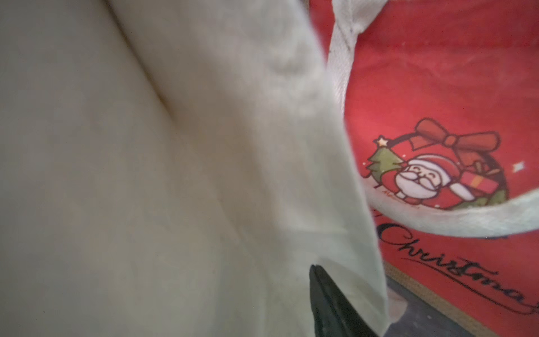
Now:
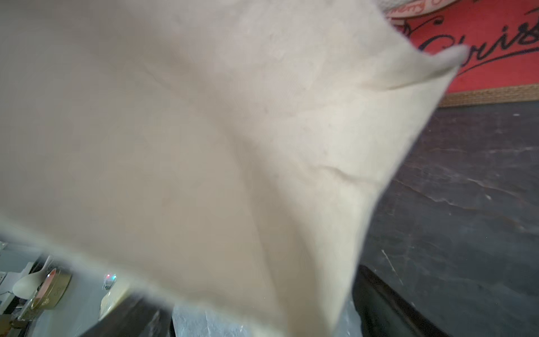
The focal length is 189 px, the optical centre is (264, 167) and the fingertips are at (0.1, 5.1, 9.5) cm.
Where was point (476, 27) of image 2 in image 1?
[427, 240]
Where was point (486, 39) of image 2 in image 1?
[430, 251]
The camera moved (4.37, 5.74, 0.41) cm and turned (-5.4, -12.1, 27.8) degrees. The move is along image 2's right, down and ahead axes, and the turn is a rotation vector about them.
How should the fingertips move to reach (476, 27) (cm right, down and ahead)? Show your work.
In image 1: (427, 240)
Lens distortion: small, but non-square pixels can throw off triangulation
Estimated depth ≈ 14.1 cm
Right of the camera ≈ 15.9 cm
Down from the camera ≈ -9.8 cm
From the fingertips = (right, down, depth) - fingertips = (15.9, -9.8, 14.1) - (0.1, 5.1, 9.5) = (15.8, -14.9, 4.6) cm
Is that point where the fingertips would close? no
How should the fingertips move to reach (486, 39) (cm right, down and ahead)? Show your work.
In image 1: (430, 251)
Lens distortion: small, but non-square pixels can throw off triangulation
Estimated depth ≈ 14.2 cm
Right of the camera ≈ 16.7 cm
Down from the camera ≈ -9.0 cm
From the fingertips = (right, down, depth) - fingertips = (16.7, -9.0, 14.2) - (0.1, 5.1, 9.5) = (16.6, -14.1, 4.7) cm
Is that point where the fingertips would close? no
